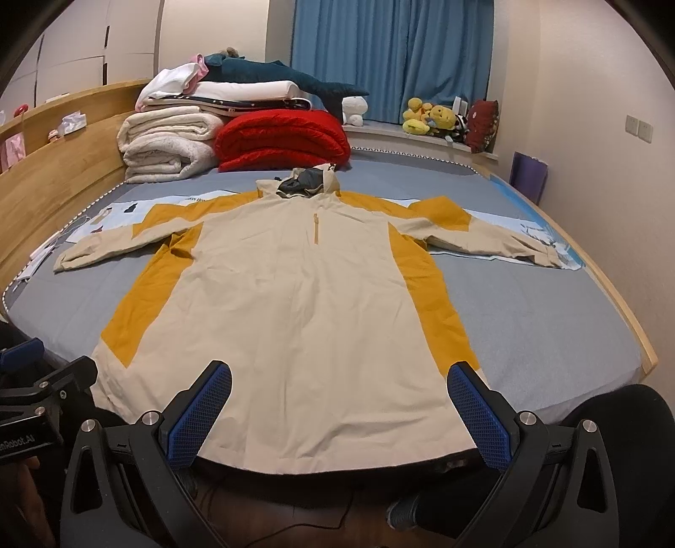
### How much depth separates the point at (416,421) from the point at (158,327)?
76mm

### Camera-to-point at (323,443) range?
244mm

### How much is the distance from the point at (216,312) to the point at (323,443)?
248mm

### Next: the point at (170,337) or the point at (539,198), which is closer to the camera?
the point at (170,337)

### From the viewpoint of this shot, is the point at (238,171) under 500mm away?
no

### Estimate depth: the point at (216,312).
370mm

